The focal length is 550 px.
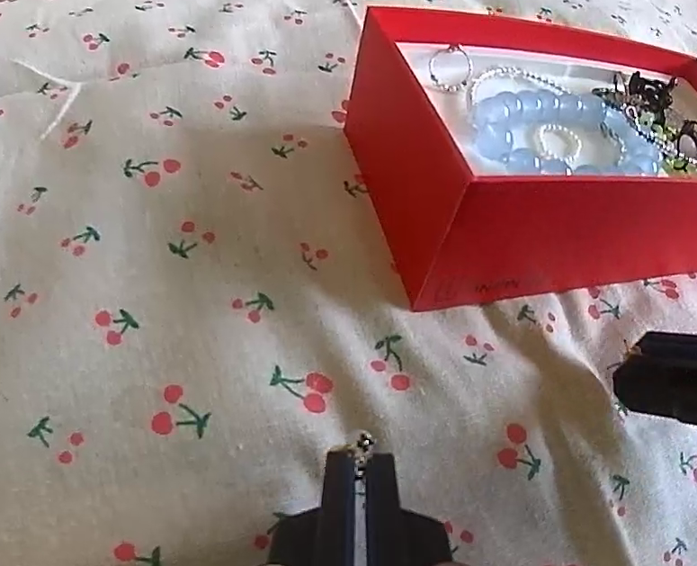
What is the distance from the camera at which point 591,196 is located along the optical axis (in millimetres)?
145

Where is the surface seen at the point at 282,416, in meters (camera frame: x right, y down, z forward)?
(-0.017, 0.035, 0.142)

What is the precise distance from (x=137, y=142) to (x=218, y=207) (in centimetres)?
4.3

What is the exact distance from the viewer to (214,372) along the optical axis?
5.63 inches

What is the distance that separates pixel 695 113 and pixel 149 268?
9.67 inches

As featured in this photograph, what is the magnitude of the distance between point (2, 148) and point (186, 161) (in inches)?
3.10

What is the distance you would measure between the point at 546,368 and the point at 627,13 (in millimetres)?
299

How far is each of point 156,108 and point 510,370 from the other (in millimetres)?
158

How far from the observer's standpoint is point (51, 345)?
137 millimetres

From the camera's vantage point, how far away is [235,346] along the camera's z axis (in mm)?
149

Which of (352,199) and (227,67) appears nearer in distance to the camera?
(352,199)

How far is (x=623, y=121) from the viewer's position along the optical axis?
0.188 m

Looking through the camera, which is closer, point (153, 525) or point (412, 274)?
point (153, 525)

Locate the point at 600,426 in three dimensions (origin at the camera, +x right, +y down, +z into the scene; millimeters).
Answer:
(81, 44, 160)

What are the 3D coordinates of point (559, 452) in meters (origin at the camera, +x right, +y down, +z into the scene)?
(0.064, 0.050, 0.153)

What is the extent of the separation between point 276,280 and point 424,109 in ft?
0.218

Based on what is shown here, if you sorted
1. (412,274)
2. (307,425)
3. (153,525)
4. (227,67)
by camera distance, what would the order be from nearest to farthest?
(153,525) → (307,425) → (412,274) → (227,67)

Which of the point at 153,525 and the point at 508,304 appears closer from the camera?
the point at 153,525

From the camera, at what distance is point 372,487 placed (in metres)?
0.102

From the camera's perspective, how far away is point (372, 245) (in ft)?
0.614

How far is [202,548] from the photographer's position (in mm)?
117

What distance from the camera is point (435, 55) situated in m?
0.193

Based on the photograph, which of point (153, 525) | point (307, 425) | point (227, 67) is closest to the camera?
point (153, 525)
